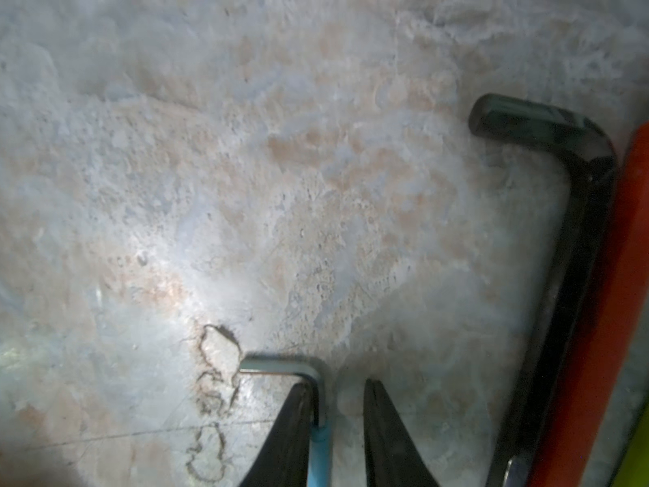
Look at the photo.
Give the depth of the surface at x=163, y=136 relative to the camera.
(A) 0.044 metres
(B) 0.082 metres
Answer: (B)
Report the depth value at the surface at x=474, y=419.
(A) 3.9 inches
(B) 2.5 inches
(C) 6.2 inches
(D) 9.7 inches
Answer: (A)
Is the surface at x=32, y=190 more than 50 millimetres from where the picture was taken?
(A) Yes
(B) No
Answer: (A)
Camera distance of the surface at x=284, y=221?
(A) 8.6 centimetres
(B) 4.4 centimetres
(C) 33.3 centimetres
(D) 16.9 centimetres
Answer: (A)
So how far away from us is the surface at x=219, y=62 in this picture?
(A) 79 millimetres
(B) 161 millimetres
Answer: (A)
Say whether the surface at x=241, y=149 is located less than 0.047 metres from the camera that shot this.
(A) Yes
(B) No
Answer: (B)
